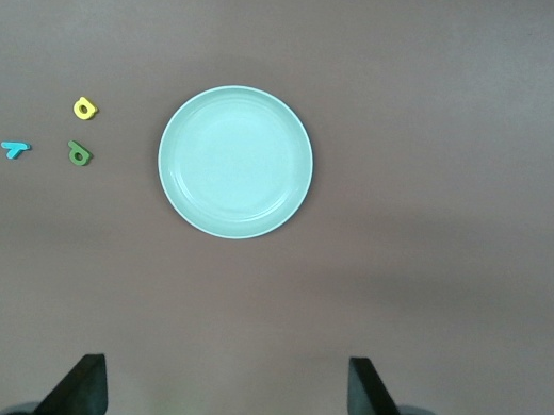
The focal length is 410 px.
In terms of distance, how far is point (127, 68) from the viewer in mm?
522

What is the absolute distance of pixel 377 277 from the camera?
1.983 feet

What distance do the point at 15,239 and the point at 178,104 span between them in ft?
1.030

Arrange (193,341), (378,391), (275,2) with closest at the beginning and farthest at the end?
1. (378,391)
2. (275,2)
3. (193,341)

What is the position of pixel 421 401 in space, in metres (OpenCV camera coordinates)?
(0.232, 0.313, 0.662)

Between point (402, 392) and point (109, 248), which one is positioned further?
point (402, 392)

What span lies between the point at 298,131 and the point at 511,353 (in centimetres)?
47.9

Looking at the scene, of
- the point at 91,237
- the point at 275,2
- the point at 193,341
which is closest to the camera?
the point at 275,2

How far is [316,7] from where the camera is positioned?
51.0 centimetres

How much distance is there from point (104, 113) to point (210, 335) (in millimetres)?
357

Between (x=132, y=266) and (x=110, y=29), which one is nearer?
(x=110, y=29)

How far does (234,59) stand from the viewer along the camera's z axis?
523 mm

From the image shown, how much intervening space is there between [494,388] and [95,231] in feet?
2.171

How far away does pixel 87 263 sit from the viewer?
590 millimetres

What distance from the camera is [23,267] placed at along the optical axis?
591mm

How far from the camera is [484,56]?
1.736 feet

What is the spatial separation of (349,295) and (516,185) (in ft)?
0.895

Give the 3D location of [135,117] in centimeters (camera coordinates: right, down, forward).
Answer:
(-18.7, -11.9, 53.8)

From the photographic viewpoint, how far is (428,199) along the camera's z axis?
22.67 inches

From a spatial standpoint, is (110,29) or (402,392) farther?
(402,392)

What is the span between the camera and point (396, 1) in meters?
0.510

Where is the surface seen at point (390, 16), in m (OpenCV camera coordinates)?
(0.139, -0.234, 0.514)

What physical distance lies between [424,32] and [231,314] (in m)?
0.464
